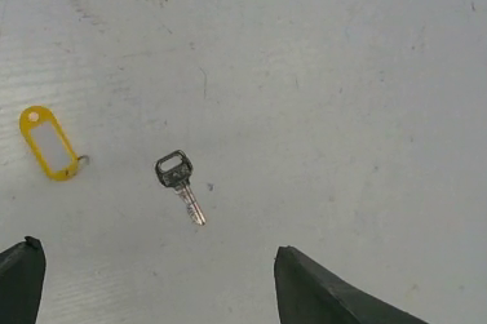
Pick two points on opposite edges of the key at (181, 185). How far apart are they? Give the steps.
Actual size: about 5.2 cm
Endpoints: (167, 155), (201, 224)
Apparent size = sqrt((201 - 167)^2 + (224 - 155)^2) = 77 px
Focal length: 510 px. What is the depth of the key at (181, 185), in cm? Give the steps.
Depth = focal length * actual size / apparent size = 510 * 5.2 / 77 = 34.4 cm
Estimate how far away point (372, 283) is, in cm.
38.3
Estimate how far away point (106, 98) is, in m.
0.32
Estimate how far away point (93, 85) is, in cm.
31.5
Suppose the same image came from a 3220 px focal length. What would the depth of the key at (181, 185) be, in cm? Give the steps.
Depth = focal length * actual size / apparent size = 3220 * 5.2 / 77 = 217.5 cm
